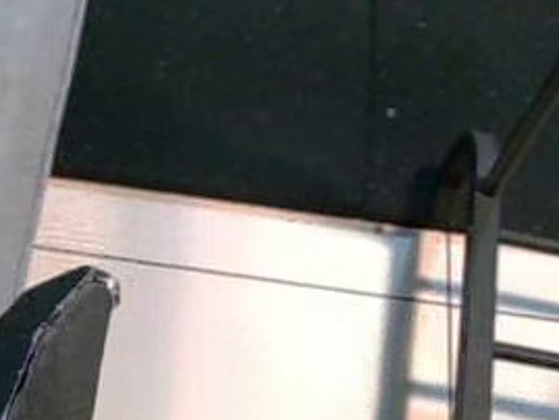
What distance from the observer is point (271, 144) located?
2.621 ft

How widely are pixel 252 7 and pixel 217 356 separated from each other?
0.37 meters

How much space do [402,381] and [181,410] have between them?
18.6cm

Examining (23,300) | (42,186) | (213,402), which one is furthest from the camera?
(213,402)

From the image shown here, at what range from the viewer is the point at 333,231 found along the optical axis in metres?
0.78

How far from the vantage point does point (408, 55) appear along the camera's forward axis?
86.4 centimetres

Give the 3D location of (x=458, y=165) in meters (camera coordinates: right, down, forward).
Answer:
(0.164, -0.041, 0.768)

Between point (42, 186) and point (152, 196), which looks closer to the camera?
point (42, 186)

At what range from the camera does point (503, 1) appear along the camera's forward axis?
3.016 feet

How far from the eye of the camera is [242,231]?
0.77 m

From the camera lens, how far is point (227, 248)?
762 millimetres

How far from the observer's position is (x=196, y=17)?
33.71 inches

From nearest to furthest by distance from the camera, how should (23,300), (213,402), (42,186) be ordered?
(23,300), (42,186), (213,402)

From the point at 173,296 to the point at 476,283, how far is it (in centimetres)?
25.8

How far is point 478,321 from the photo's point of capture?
668 millimetres

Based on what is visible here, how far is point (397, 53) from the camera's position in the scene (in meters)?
0.86

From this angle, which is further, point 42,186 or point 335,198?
point 335,198

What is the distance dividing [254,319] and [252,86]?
23.3 centimetres

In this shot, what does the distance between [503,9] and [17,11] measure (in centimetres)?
63.2

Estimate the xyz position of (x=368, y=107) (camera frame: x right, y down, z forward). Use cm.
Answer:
(8.9, -10.2, 83.1)

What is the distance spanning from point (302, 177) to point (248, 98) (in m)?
0.10

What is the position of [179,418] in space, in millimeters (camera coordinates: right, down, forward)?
(-81, 169, 695)
